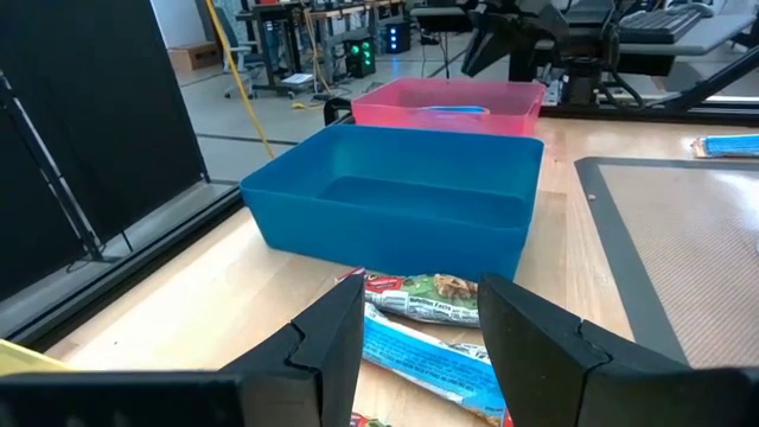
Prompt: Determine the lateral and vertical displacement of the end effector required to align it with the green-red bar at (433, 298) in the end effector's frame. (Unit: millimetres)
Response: right by 26 millimetres; down by 94 millimetres

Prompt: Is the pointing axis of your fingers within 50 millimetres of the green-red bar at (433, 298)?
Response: no

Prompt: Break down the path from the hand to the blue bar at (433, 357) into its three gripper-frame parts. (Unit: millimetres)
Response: right by 20 millimetres; down by 102 millimetres; forward by 92 millimetres

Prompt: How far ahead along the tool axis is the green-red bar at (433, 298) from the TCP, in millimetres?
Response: about 145 millimetres

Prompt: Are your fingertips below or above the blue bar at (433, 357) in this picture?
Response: above

